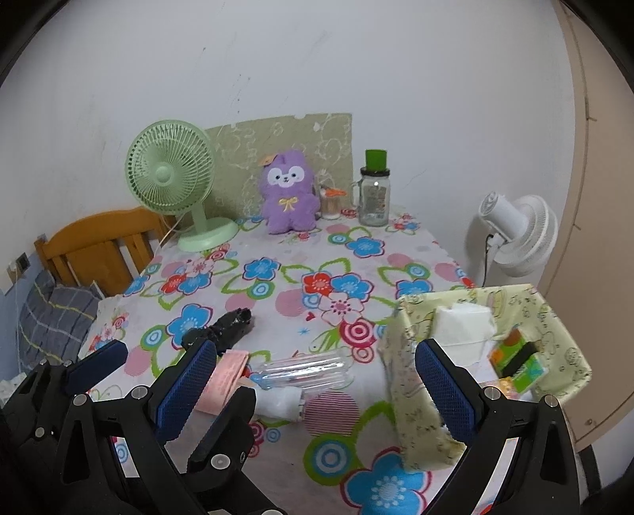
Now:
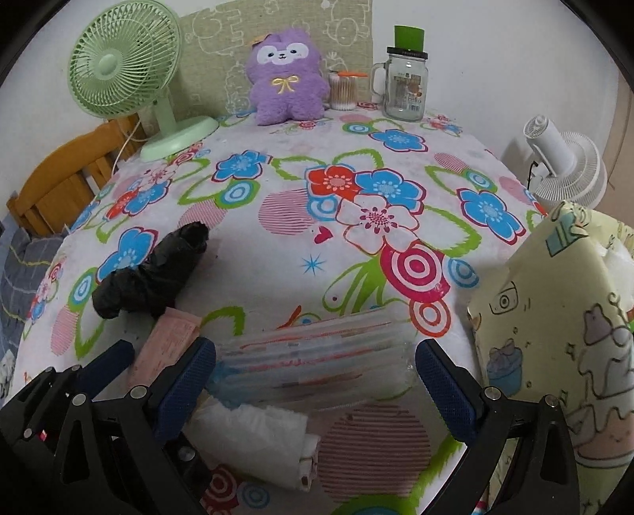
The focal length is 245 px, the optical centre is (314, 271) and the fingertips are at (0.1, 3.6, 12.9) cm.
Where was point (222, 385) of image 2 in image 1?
[261, 380]
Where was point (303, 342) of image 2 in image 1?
[299, 363]
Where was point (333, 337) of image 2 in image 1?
[313, 361]
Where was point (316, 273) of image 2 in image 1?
[306, 335]
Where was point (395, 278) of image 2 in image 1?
[346, 337]
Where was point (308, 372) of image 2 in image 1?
[301, 375]
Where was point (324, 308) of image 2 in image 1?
[309, 351]
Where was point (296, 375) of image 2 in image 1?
[296, 376]
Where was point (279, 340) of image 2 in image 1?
[288, 362]
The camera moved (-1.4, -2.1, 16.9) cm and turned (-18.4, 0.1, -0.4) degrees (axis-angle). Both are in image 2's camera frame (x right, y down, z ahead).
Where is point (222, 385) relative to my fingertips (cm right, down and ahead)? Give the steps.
Match in image 1: (261, 380)
Lens distortion: large, but it mostly cancels out here
Corrected for the turn = (261, 380) rotated by (18.4, -0.1, 0.4) degrees = (264, 295)
Shift in y = 295 - 385 = -90 px
Pixels from centre = 295 - 271 = 24 px
Depth = (focal length * move down - pixels from centre * move ahead) / shift = (245 * (-2.1) - 24 * 16.9) / (-90) = (-514.5 - 405.6) / (-90) = -920.1 / (-90) = 10.2 cm
Right of the camera: about -4.4 cm
Down from the camera: about 5.5 cm
Offset = (right, down, depth) - fingertips = (-4.4, 5.5, 10.2) - (0.1, 3.6, 12.9) = (-4.5, 1.9, -2.7) cm
Between the fingers? maybe
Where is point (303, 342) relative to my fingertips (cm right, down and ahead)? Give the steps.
Match in image 1: (299, 363)
Lens distortion: too large to triangulate
Depth: about 12.0 cm
Right of the camera = (x - centre x) * depth / focal length = (303 - 314) * 12.0 / 245 = -0.5 cm
Down from the camera = (y - centre y) * depth / focal length = (342 - 271) * 12.0 / 245 = 3.5 cm
Offset = (right, down, depth) - fingertips = (-0.5, 3.5, 12.0) - (0.1, 3.6, 12.9) = (-0.6, -0.1, -0.9) cm
Between the fingers? yes
